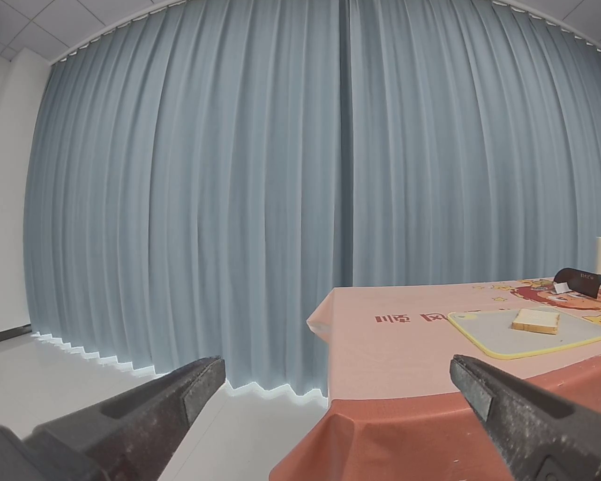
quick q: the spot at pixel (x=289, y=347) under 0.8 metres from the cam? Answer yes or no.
No.
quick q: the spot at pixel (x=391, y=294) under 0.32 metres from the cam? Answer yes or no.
No.
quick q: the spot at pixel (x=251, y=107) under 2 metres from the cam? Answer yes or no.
Yes.
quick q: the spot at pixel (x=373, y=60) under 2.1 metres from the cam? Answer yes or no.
Yes.
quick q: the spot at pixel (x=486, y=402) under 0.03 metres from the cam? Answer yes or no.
No.
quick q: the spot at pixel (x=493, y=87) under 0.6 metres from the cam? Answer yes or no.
No.
